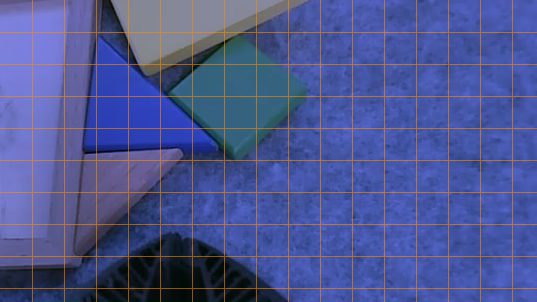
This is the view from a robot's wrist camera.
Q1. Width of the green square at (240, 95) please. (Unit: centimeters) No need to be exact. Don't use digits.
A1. three centimetres

